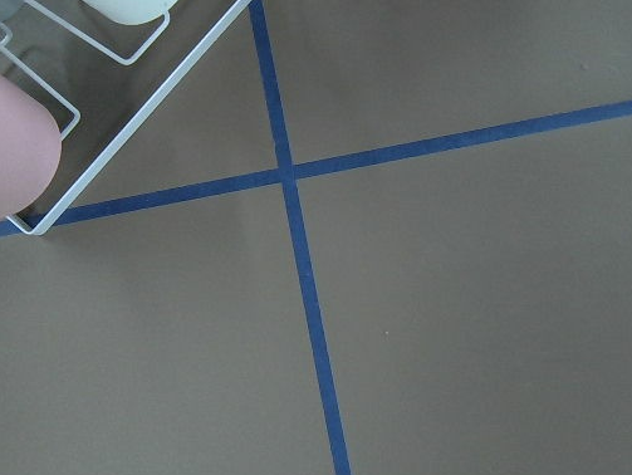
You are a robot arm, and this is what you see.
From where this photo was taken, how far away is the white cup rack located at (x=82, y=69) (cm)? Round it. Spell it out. forty centimetres
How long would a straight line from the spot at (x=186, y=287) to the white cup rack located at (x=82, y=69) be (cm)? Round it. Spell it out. sixteen centimetres
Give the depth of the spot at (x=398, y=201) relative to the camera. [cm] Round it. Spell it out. thirty-nine centimetres
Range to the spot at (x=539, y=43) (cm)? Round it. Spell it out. thirty-nine centimetres
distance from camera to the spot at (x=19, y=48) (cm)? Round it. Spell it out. forty centimetres
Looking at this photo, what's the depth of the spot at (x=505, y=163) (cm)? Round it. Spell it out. thirty-eight centimetres
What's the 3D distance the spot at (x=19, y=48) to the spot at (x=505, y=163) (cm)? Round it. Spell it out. thirty-four centimetres
